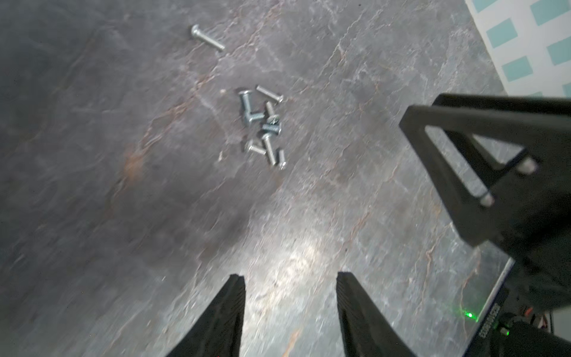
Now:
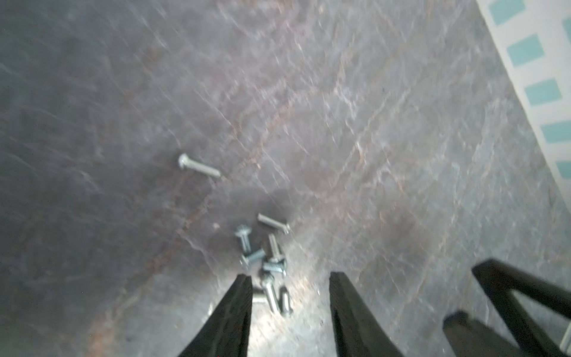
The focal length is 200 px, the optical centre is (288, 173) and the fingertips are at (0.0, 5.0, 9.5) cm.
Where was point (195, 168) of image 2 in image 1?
[205, 39]
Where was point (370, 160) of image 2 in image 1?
[350, 60]
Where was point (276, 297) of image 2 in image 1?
[273, 156]
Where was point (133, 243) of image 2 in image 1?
[156, 93]
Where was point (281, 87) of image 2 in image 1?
out of view
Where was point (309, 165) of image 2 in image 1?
[298, 56]
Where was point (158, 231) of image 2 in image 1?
[175, 87]
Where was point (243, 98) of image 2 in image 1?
out of view
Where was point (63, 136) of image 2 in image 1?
[97, 0]
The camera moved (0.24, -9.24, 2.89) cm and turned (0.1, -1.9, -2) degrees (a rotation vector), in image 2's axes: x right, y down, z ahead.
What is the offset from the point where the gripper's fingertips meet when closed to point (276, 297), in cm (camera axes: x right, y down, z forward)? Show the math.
Match in image 1: (273, 156)
Lens distortion: small
Without the rotation = (273, 156) rotated by (-0.1, 1.9, 2) degrees = (280, 156)
Parallax in y = 156 − 297 = -141 px
Pixels from centre = 156 − 173 = -17 px
Depth = (focal length × move down − pixels from centre × move ahead) ÷ parallax = (200 × (-9.24) − (-17) × 2.89) ÷ (-141) = (-1848 − (-49.13)) ÷ (-141) = -1798.87 ÷ (-141) = 12.8 cm
Right of the camera ≈ -0.7 cm
Down from the camera ≈ 7.5 cm
Offset = (right, down, depth) − fingertips = (-0.7, 7.5, 12.8) − (0.0, 5.0, 9.5) = (-0.7, 2.5, 3.3) cm
Between the fingers? no
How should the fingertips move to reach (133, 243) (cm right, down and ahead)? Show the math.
Match in image 1: (156, 93)
Lens distortion: small
Without the rotation = (156, 93) rotated by (-0.1, 1.9, 2) degrees = (168, 91)
Parallax in y = 91 − 243 = -152 px
Pixels from centre = 91 − 173 = -82 px
Depth = (focal length × move down − pixels from centre × move ahead) ÷ parallax = (200 × (-9.24) − (-82) × 2.89) ÷ (-152) = (-1848 − (-236.98)) ÷ (-152) = -1611.02 ÷ (-152) = 10.6 cm
Right of the camera ≈ -8.2 cm
Down from the camera ≈ 3.5 cm
Offset = (right, down, depth) − fingertips = (-8.2, 3.5, 10.6) − (0.0, 5.0, 9.5) = (-8.2, -1.5, 1.1) cm
Between the fingers? no
